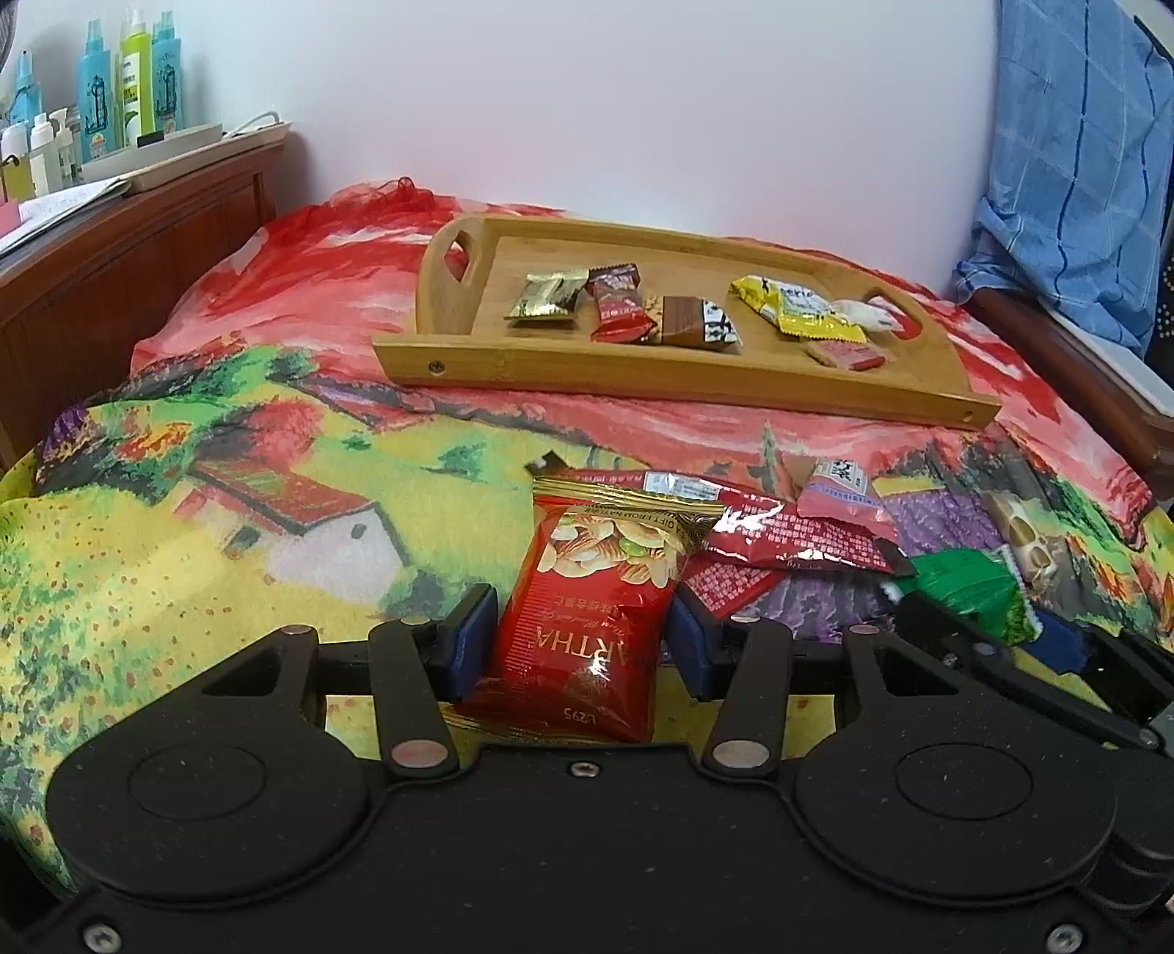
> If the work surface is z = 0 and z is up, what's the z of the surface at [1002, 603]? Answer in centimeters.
2.4
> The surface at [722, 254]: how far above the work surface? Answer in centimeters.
0.0
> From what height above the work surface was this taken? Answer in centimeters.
15.6
